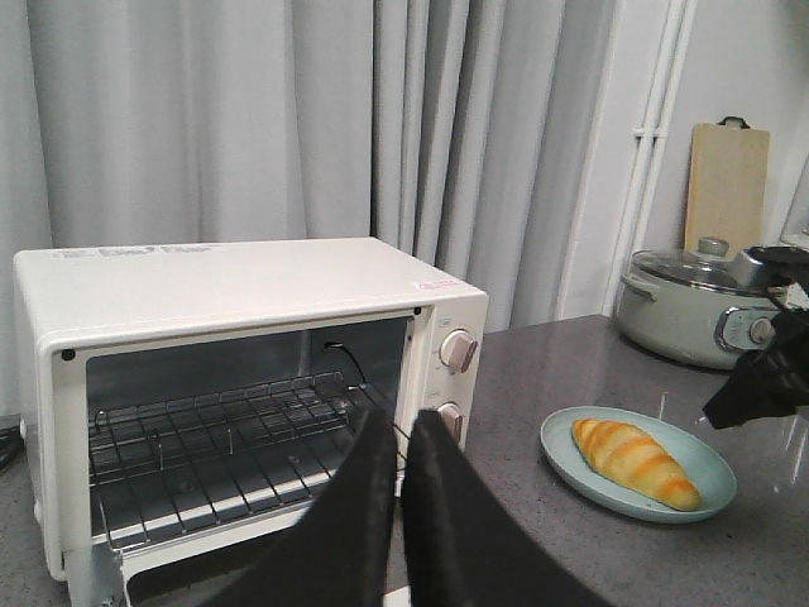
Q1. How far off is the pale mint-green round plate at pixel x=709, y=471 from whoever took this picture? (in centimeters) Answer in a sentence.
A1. From the viewpoint of this photo, the pale mint-green round plate at pixel x=709, y=471 is 68.9 cm away.

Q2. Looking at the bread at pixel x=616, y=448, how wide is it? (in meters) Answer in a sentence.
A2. The bread at pixel x=616, y=448 is approximately 0.058 m in width.

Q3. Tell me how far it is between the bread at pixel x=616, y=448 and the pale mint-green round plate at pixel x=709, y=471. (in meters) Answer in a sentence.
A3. The bread at pixel x=616, y=448 and the pale mint-green round plate at pixel x=709, y=471 are 0.123 m apart.

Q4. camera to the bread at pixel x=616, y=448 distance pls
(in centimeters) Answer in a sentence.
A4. The depth of the bread at pixel x=616, y=448 is 65.5 cm.

